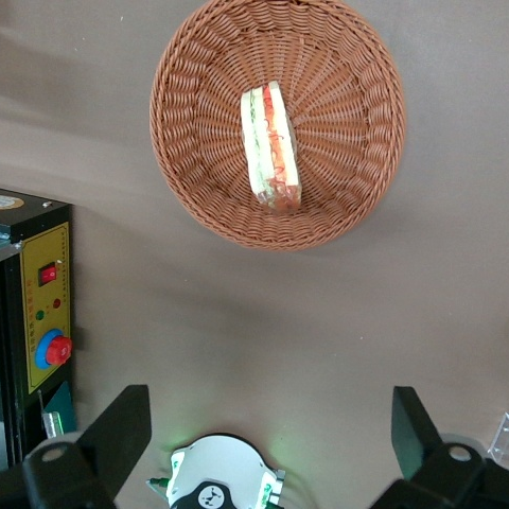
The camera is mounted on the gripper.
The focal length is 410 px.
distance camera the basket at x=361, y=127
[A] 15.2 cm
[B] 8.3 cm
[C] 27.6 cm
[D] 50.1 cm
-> [D] 50.1 cm
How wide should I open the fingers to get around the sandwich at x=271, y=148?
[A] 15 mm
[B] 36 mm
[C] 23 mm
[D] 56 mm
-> [D] 56 mm
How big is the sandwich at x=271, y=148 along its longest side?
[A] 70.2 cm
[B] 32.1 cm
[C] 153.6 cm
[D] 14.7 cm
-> [D] 14.7 cm
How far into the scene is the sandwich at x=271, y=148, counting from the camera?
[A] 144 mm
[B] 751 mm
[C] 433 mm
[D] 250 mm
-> [C] 433 mm
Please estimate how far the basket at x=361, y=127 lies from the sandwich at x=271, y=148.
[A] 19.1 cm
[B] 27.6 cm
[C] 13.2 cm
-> [C] 13.2 cm
